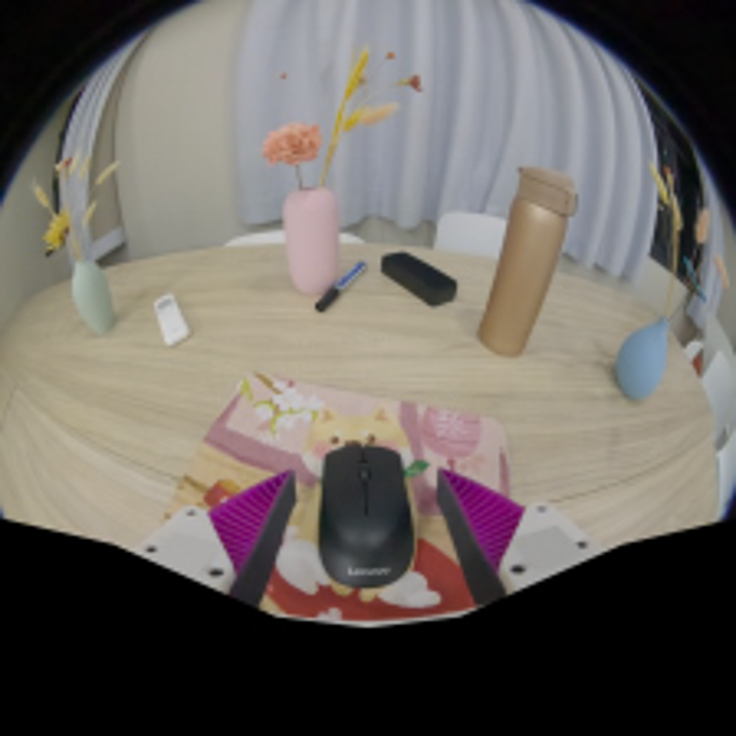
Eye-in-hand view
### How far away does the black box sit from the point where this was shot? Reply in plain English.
From where the picture was taken, the black box is about 38.9 cm away.

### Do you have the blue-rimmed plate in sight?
No.

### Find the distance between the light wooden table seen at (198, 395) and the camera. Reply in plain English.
The camera sees the light wooden table seen at (198, 395) at a depth of 25.2 cm.

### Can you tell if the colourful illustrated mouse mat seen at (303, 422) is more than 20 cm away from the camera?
Yes.

